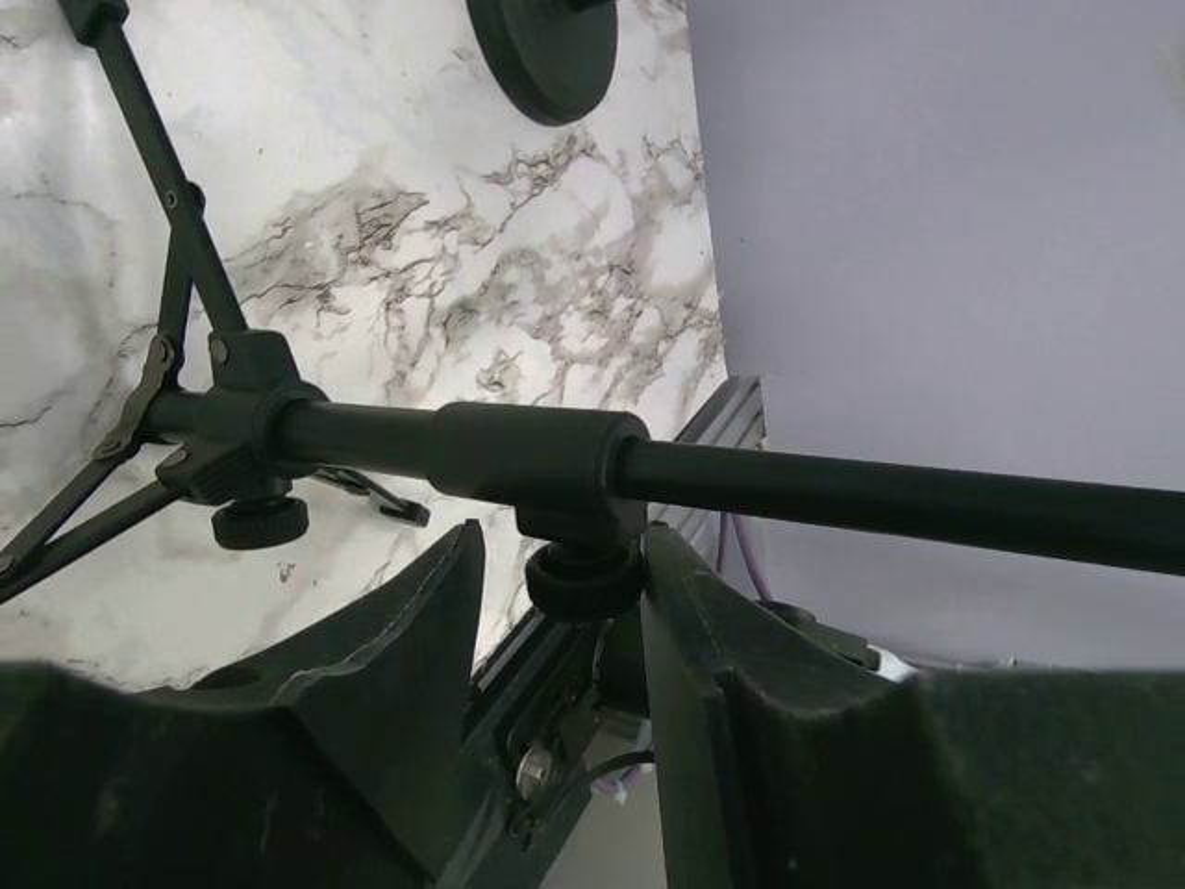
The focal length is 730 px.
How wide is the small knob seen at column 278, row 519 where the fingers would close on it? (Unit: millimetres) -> 11mm
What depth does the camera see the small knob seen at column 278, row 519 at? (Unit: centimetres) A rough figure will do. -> 17cm
